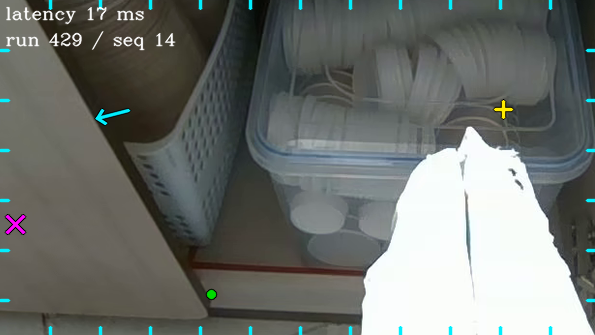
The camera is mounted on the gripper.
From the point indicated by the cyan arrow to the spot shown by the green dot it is 12.7 inches.
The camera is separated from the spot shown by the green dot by 28.5 inches.
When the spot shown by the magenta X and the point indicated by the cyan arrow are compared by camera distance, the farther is the spot shown by the magenta X.
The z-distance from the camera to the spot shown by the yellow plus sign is 24.3 inches.
